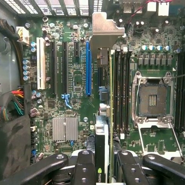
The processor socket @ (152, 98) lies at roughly 27.2 centimetres from the camera.
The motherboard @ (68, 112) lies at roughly 27.2 centimetres from the camera.
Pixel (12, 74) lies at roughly 24.6 centimetres from the camera.
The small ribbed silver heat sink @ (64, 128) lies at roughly 27.1 centimetres from the camera.
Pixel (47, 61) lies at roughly 26.7 centimetres from the camera.
